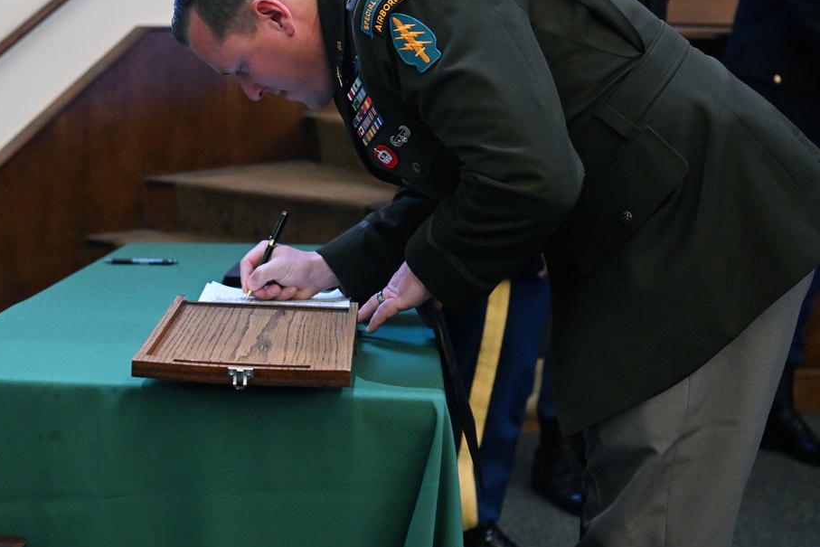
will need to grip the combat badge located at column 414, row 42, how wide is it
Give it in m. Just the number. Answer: 0.046
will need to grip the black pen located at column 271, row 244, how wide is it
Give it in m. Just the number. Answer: 0.010
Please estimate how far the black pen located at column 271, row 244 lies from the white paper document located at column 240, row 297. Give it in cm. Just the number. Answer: 9.0
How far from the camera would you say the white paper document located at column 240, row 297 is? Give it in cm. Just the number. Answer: 213.3
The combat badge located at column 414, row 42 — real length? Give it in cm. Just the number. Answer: 7.2
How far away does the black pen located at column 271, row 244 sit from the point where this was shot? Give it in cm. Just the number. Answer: 216.9
